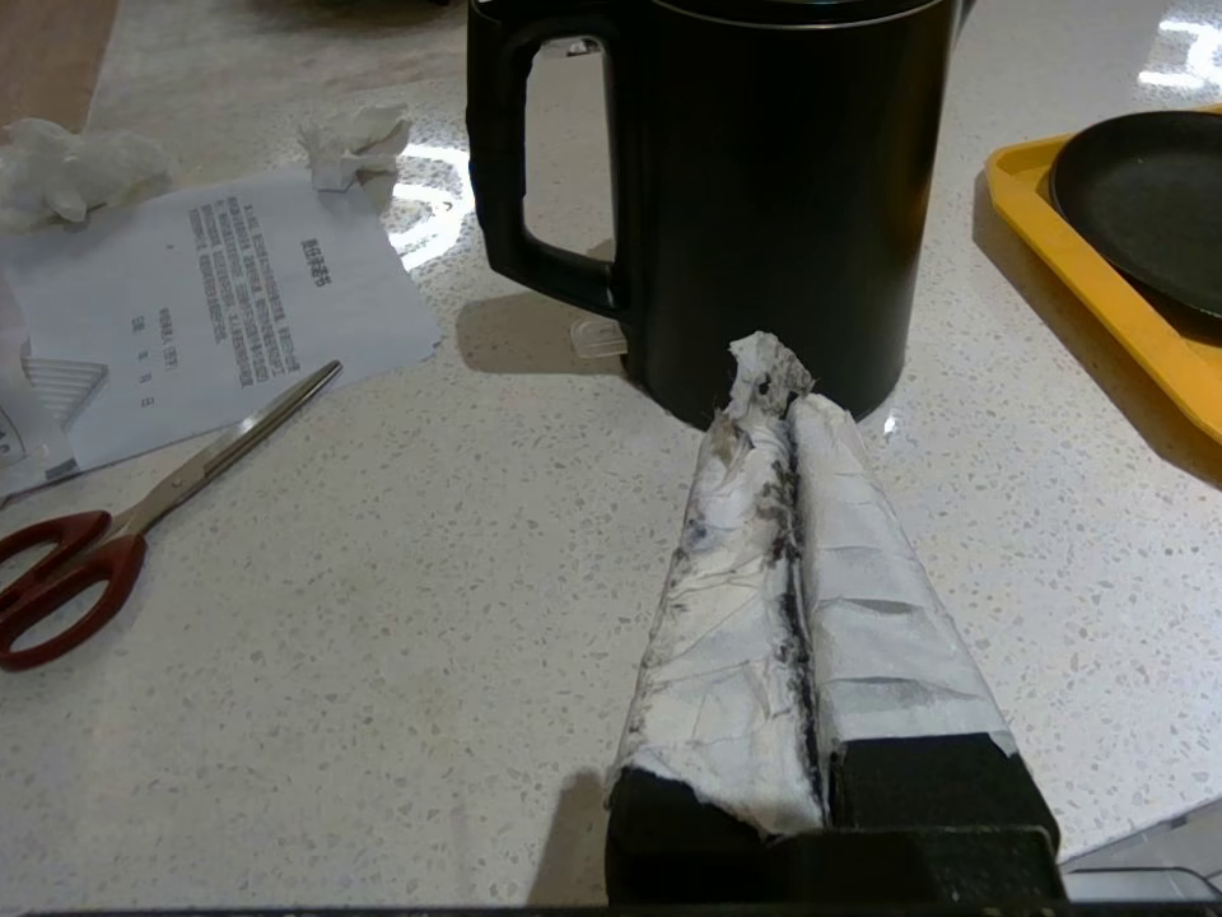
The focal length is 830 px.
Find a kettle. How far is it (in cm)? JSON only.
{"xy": [772, 93], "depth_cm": 25.9}
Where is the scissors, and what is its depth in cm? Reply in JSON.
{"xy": [98, 552], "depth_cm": 33.7}
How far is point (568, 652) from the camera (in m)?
0.312
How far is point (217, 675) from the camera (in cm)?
30.8
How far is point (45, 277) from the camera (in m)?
0.454
